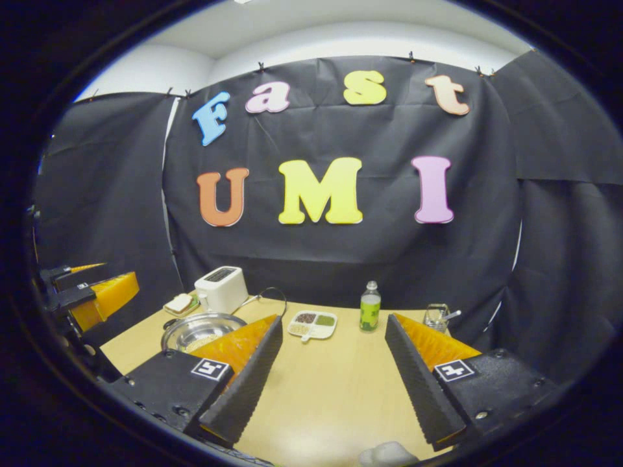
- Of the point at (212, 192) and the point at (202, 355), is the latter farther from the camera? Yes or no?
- No.
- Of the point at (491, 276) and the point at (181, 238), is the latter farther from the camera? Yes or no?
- Yes.
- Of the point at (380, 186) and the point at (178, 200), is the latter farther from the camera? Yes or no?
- Yes.
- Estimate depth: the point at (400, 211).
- 76.3 centimetres.
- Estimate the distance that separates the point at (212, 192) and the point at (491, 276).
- 140.9 centimetres.
